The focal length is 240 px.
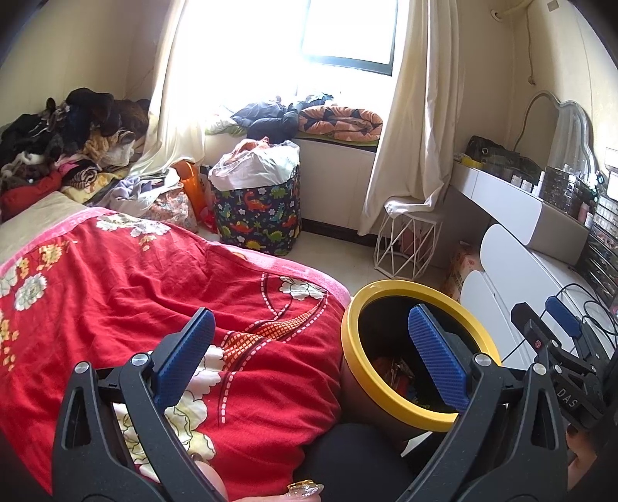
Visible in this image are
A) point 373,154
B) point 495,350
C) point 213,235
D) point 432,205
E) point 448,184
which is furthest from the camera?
point 213,235

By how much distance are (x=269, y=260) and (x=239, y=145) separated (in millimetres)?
983

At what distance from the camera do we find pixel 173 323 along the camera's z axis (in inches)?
10.69

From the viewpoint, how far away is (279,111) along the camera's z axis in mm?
1382

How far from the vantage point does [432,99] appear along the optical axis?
905 millimetres

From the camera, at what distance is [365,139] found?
51.75 inches

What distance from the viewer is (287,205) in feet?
4.179

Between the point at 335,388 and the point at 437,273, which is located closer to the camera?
the point at 335,388

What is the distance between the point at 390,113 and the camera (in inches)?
41.91

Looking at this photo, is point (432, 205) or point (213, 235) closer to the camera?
point (432, 205)

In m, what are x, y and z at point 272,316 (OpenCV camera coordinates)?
(-0.053, 0.101, 0.330)

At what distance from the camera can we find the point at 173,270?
352 mm

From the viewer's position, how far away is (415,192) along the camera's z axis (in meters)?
1.236

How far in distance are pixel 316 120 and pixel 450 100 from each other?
83.5 centimetres

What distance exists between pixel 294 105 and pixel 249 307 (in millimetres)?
1444

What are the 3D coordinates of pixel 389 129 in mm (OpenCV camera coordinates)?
(433, -623, 1108)

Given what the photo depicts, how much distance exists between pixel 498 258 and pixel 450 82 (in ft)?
3.151

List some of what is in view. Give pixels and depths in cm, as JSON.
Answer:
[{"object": "dinosaur-print laundry basket", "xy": [259, 216], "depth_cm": 122.0}, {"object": "red floral blanket", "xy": [127, 293], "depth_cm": 28.2}]
